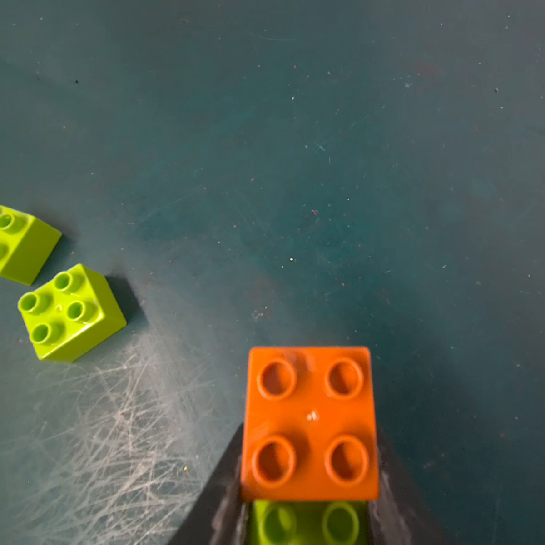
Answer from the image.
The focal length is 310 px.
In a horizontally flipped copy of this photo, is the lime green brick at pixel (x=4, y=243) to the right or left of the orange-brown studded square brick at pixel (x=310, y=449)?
Right
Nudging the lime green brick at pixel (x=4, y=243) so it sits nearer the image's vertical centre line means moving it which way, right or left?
Right
